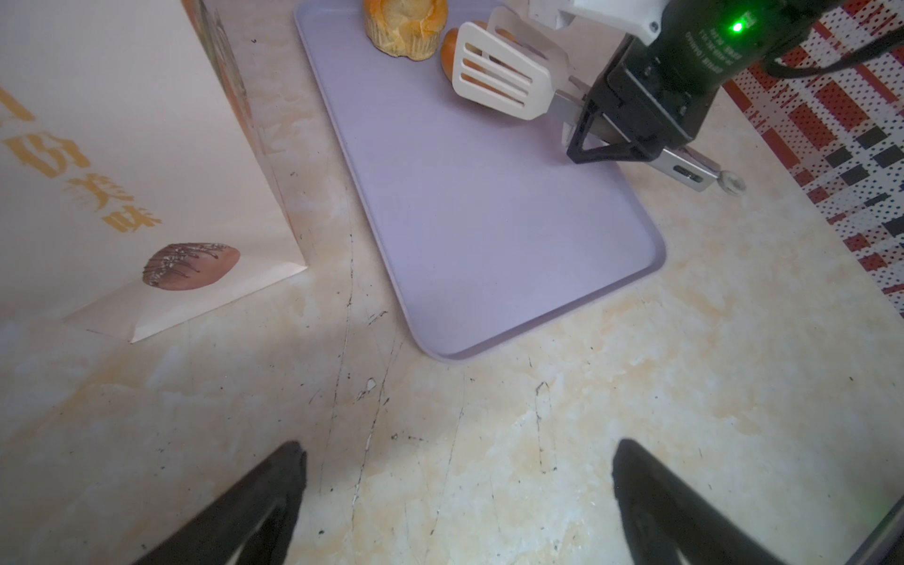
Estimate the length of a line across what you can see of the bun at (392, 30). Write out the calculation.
Real size ≈ 7.7 cm
Edge pixels: (365, 30), (442, 30)
Size in pixels = 442 - 365 = 77 px
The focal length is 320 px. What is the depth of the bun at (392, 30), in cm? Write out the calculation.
Depth = focal length * real size / size in pixels = 320 * 7.7 / 77 = 32.0 cm
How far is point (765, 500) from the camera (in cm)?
25.3
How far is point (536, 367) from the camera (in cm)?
24.9
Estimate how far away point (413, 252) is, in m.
0.258
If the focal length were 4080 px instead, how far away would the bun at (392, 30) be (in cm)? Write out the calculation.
Depth = focal length * real size / size in pixels = 4080 * 7.7 / 77 = 408.0 cm
